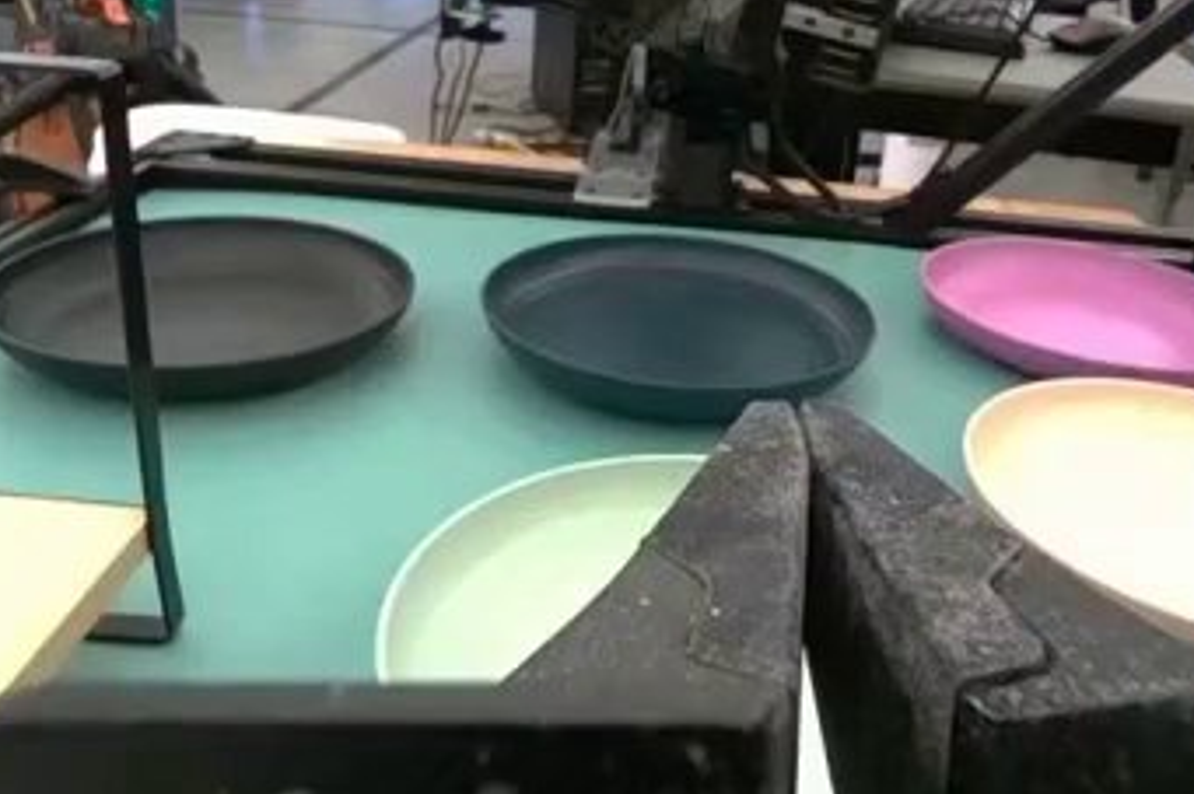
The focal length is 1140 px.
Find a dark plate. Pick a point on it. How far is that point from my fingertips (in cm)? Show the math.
Where the fingertips would meet: pixel (801, 471), depth ≈ 11.0 cm
Dark plate: pixel (667, 327), depth ≈ 60.0 cm
Forward = object depth - fingertip depth = 60.0 - 11.0 = 49.0 cm
Right of the fingertips ≈ -2.5 cm
Down from the fingertips ≈ 0.9 cm
Distance = √(forward² + right² + down²) = √(49.0² + (-2.5)² + 0.9²) = 49.1 cm
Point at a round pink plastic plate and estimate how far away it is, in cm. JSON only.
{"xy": [1062, 309], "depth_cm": 66.9}
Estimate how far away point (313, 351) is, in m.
0.49
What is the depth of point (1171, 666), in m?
0.06
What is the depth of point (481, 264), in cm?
67.4
